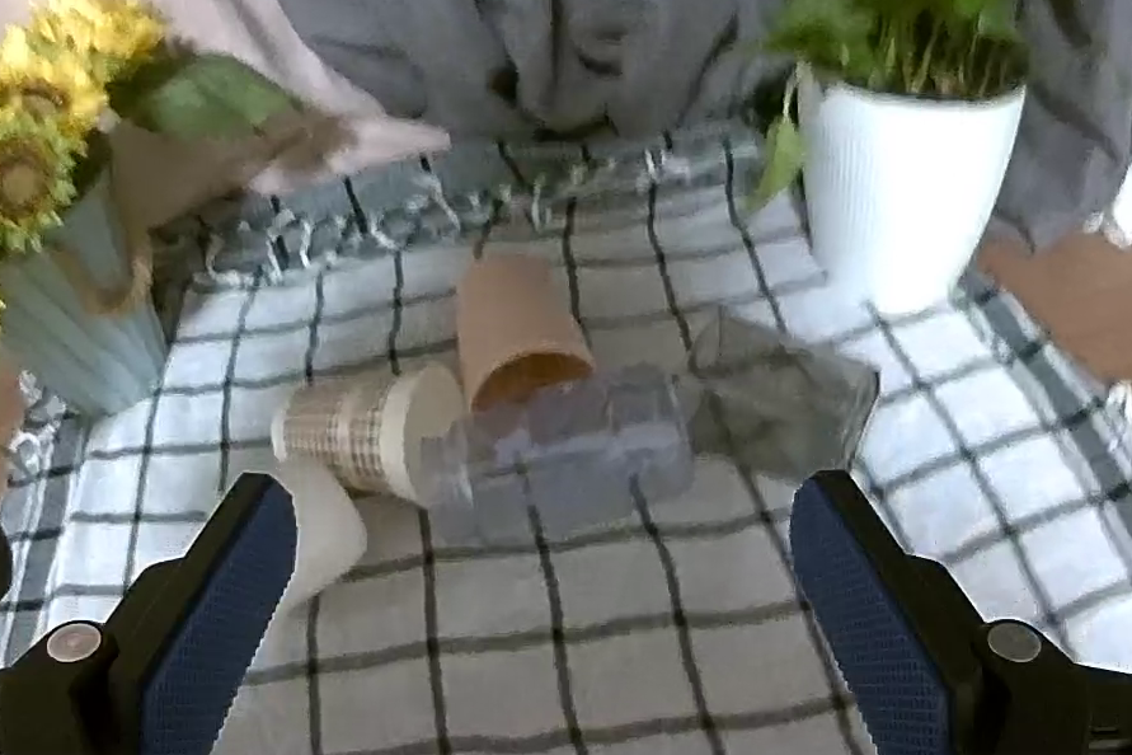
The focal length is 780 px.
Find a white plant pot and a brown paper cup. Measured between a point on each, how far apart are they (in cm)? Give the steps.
White plant pot: at (900, 178), depth ≈ 39.0 cm
Brown paper cup: at (518, 333), depth ≈ 39.8 cm
Offset in the image plane ≈ 22.1 cm
Depth offset = 39.8 − 39.0 = 0.8 cm
Straight-line distance = √(offset in the image plane² + depth offset²) = √(22.1² + 0.8²) = 22.1 cm
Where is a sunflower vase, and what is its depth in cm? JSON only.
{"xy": [81, 327], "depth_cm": 43.5}
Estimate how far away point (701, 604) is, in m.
0.34
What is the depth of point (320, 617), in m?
0.36
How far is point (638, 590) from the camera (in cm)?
35.0
